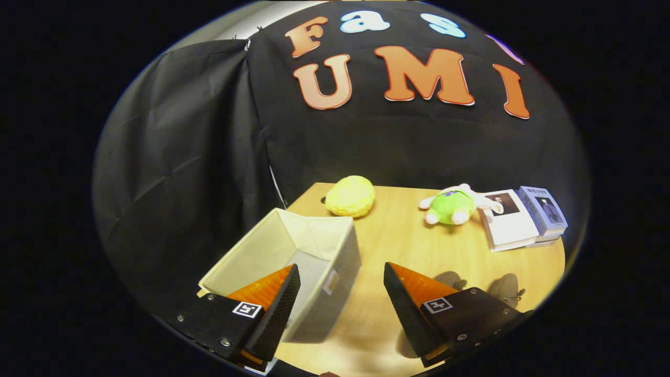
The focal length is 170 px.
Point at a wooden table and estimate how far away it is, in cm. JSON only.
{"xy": [409, 246], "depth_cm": 38.6}
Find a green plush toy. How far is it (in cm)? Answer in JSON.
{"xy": [452, 206], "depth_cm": 35.5}
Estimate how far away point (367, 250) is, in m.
0.411
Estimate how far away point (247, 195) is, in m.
0.814
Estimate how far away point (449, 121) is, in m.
0.473
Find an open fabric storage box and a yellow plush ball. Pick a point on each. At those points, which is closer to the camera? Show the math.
Open fabric storage box: pixel (313, 251), depth ≈ 37.7 cm
Yellow plush ball: pixel (350, 195), depth ≈ 49.0 cm
Depths: 37.7 < 49.0
Closer to the camera: open fabric storage box
